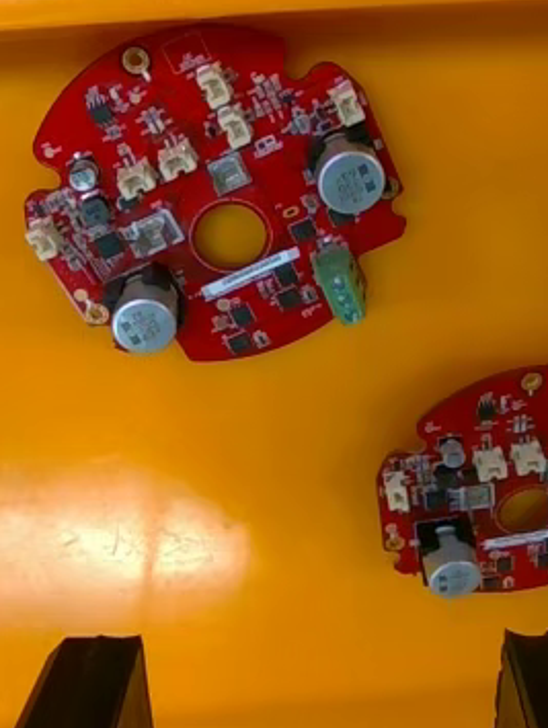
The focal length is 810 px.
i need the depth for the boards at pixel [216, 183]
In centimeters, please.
19.8 cm
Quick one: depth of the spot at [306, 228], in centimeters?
20.8 cm
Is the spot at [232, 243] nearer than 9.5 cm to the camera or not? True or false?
false
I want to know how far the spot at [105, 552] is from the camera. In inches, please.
10.3 in
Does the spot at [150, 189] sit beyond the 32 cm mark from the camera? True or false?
false
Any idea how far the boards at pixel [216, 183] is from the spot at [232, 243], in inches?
0.8 in
